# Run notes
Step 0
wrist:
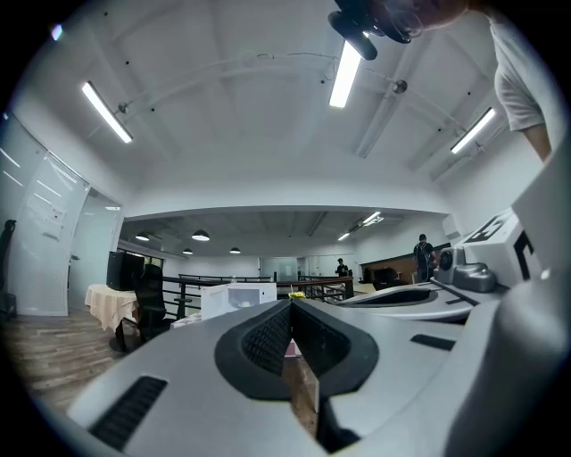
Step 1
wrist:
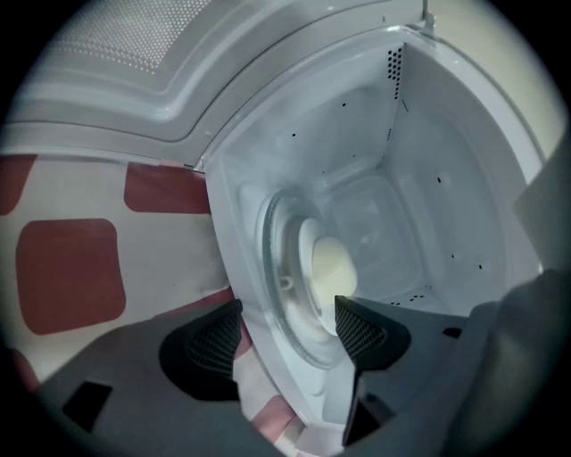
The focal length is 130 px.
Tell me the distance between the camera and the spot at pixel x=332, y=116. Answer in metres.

0.11 m

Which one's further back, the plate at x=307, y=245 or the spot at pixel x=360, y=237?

the spot at pixel x=360, y=237

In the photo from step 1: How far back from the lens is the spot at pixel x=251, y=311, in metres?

0.09 m

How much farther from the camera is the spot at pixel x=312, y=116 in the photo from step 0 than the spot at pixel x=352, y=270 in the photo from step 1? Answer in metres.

1.88 m

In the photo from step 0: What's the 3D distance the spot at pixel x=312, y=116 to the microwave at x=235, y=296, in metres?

3.04 m

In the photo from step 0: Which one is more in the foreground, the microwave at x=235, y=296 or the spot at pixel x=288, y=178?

the microwave at x=235, y=296

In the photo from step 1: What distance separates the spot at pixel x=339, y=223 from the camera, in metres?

0.30 m

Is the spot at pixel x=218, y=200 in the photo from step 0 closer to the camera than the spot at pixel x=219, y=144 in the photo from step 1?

no

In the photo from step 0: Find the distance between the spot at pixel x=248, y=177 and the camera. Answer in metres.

2.32 m

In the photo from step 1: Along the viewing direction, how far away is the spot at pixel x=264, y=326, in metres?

0.09 m

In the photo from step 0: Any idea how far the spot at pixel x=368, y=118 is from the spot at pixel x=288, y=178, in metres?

1.99 m

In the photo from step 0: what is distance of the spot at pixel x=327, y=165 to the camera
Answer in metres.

2.43 m

